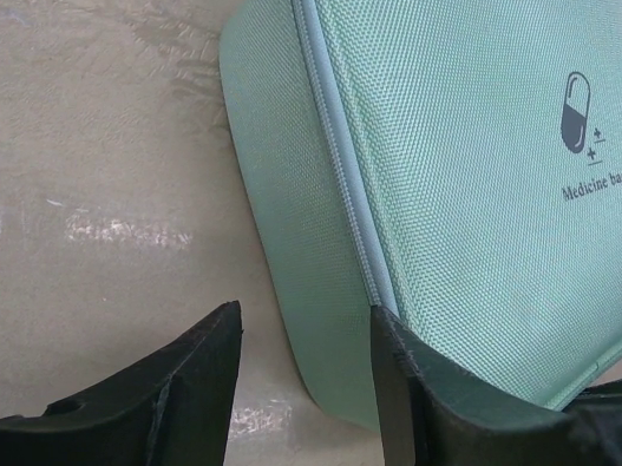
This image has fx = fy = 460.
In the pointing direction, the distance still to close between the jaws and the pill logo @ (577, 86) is 11.4 centimeters.
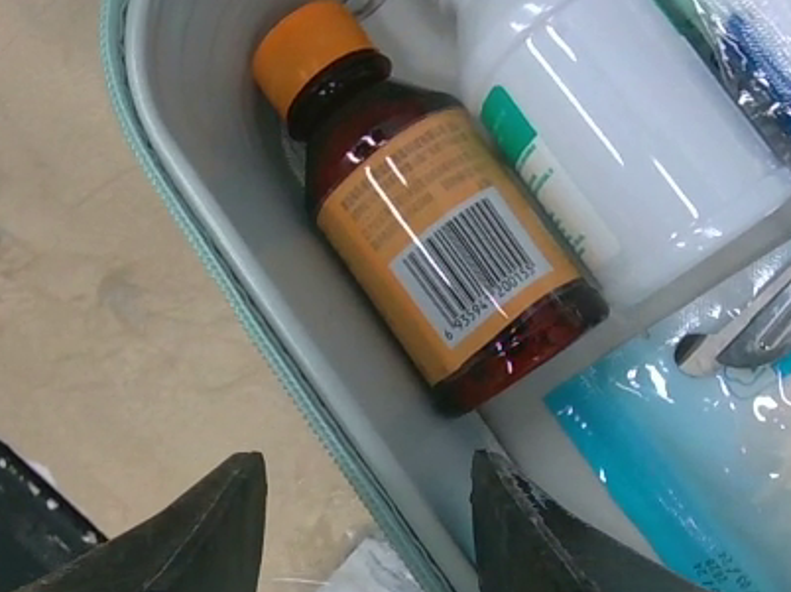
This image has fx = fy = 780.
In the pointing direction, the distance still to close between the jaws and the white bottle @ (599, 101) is 5.7 centimeters.
